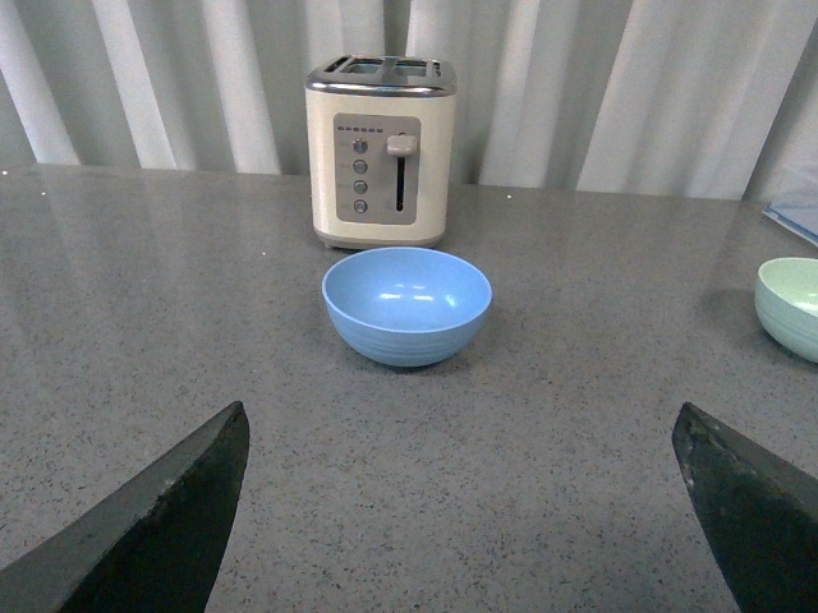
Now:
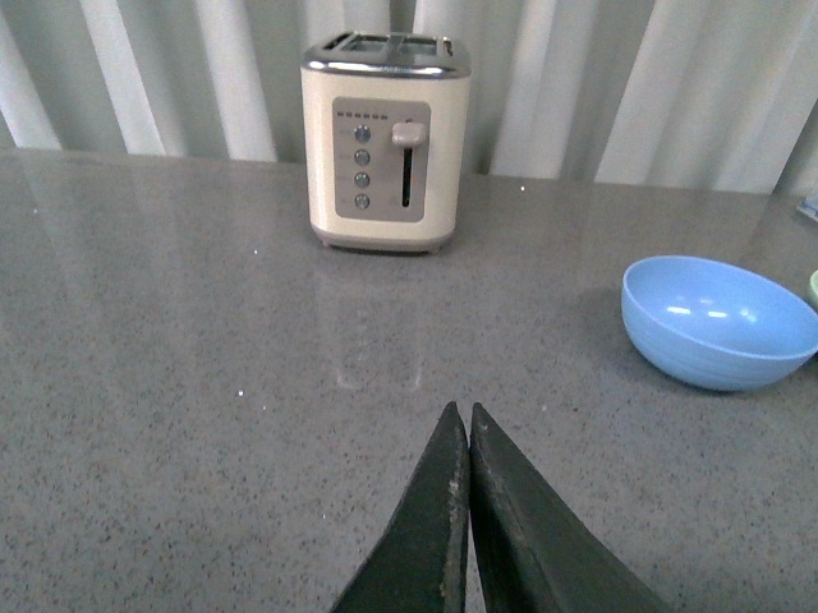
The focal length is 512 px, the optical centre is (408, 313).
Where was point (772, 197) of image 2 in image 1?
[741, 202]
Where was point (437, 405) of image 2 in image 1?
[428, 380]
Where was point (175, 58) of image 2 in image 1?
[187, 79]
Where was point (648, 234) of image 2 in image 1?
[624, 236]
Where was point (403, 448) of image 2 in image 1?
[397, 414]
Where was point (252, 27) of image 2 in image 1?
[258, 51]
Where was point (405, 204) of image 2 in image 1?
[399, 209]
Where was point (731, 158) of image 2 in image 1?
[702, 168]
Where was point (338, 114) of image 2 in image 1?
[338, 128]
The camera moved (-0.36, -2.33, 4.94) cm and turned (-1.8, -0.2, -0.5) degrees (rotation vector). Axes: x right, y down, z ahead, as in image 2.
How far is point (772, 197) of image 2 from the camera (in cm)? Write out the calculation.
In image 1: (741, 202)
Lens distortion: small
Without the rotation = (741, 202) rotated by (1.8, 0.2, 0.5) degrees = (747, 188)
Disparity in x = 747 - 772 = -25 px
Pixels from centre = 747 - 408 = 339 px
Depth = (focal length * move right - pixels from centre * move ahead) / disparity = (512 * (-0.36) - 339 * 4.94) / (-25) = (-184.32 - 1674.66) / (-25) = -1858.98 / (-25) = 74.4 cm
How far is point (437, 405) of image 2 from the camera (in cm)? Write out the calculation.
In image 1: (428, 380)
Lens distortion: small
Without the rotation = (428, 380) rotated by (1.8, 0.2, 0.5) degrees = (429, 364)
Disparity in y = 364 - 405 = -41 px
Pixels from centre = 364 - 313 = 51 px
Depth = (focal length * move down - pixels from centre * move ahead) / disparity = (512 * (-2.33) - 51 * 4.94) / (-41) = (-1192.96 - 251.94) / (-41) = -1444.9 / (-41) = 35.2 cm
